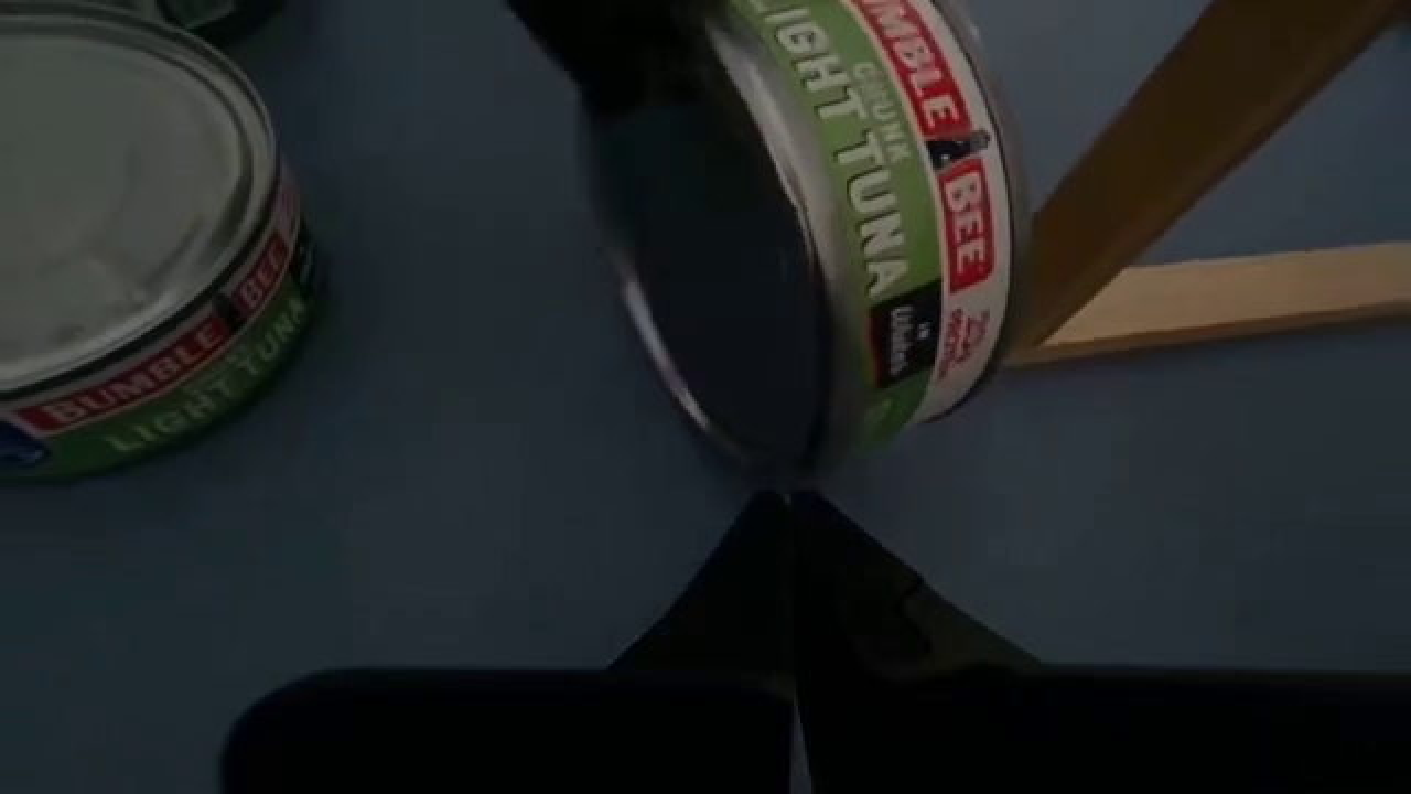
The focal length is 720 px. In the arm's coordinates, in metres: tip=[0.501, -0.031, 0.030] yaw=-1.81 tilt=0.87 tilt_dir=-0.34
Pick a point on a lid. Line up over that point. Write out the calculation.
Lid: pixel (135, 131)
Going straight down, the gripper lands at: (741, 586)
Offset right in the picture ≈ -0.113 m
Offset up in the picture ≈ 0.064 m
Picture right, in the arm's axes = (cos(yaw), sin(yaw)) = (cos(-1.81), sin(-1.81)) = (-0.237, -0.972)
Picture up, in the arm's axes = (-sin(yaw), cos(yaw)) = (0.972, -0.237)
Move = offset right * picture right + offset up * picture up = -0.113 * (-0.237, -0.972) + 0.064 * (0.972, -0.237) = (0.089, 0.095) m
New position = tip + move = (0.501, -0.031) + (0.089, 0.095) = (0.590, 0.064) m
Length of the move = sqrt(0.089^2 + 0.095^2) = 0.130 m
Lined up before the move (within 0.02 m)? 0.130 >= 0.02, so no
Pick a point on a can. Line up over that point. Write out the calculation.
Can: pixel (801, 146)
Going straight down, the gripper lands at: (741, 586)
Offset right in the picture ≈ -0.006 m (as if seen from straight overhead; perspective puts the point's pixel right of the landing spot)
Offset up in the picture ≈ 0.028 m
Picture right, in the arm's axes = (cos(yaw), sin(yaw)) = (cos(-1.81), sin(-1.81)) = (-0.237, -0.972)
Picture up, in the arm's axes = (-sin(yaw), cos(yaw)) = (0.972, -0.237)
Move = offset right * picture right + offset up * picture up = -0.006 * (-0.237, -0.972) + 0.028 * (0.972, -0.237) = (0.029, -0.001) m
New position = tip + move = (0.501, -0.031) + (0.029, -0.001) = (0.530, -0.032) m
Length of the move = sqrt(0.029^2 + (-0.001)^2) = 0.029 m
Lined up before the move (within 0.02 m)? 0.029 >= 0.02, so no
